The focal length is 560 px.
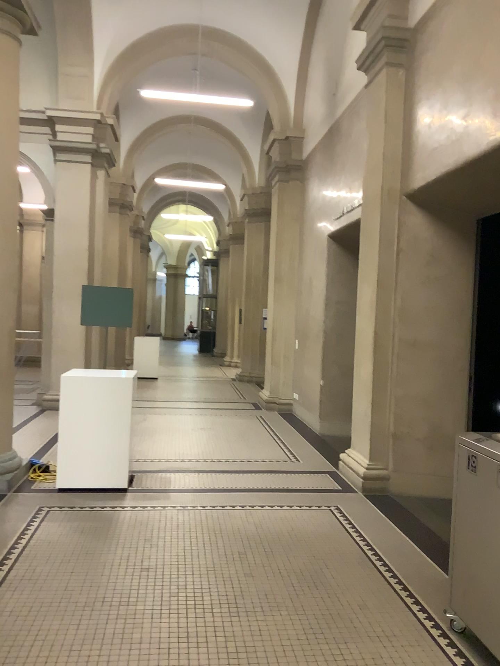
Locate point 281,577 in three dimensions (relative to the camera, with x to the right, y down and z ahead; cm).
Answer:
(19, 150, 332)

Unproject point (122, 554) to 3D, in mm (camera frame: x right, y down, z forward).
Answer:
(-804, 1453, 3531)

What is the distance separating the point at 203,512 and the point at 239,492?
595mm

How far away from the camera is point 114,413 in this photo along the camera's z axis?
190 inches

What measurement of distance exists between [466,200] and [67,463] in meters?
4.03

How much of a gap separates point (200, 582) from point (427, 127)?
388 cm

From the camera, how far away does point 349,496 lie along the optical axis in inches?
191

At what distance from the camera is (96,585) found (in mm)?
3119

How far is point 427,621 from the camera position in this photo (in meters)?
2.88

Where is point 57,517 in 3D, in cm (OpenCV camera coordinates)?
(-142, 142, 410)

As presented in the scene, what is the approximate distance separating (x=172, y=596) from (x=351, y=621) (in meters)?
0.97

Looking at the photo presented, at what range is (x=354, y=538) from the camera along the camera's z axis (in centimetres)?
394

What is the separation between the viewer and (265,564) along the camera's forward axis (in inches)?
137

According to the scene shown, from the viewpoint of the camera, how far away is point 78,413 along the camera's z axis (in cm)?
482

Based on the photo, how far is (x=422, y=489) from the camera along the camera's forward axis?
498 centimetres

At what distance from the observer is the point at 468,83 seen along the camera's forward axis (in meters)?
3.95
